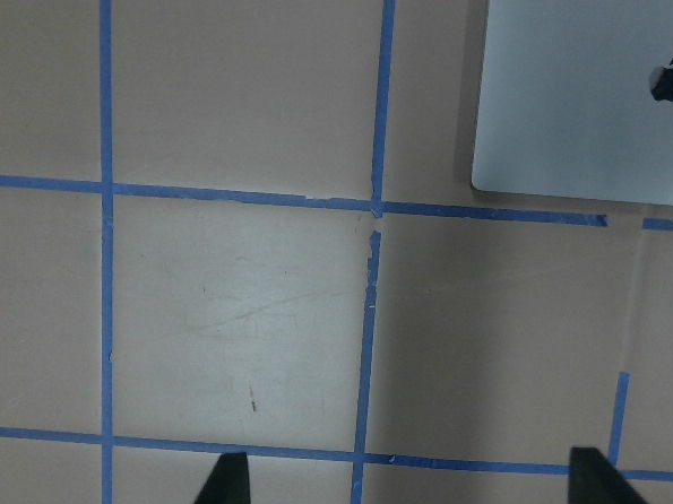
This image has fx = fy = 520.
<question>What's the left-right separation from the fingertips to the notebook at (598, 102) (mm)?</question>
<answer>About 185 millimeters right, I think.</answer>
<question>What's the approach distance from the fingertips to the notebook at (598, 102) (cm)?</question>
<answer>Roughly 31.0 centimeters.</answer>
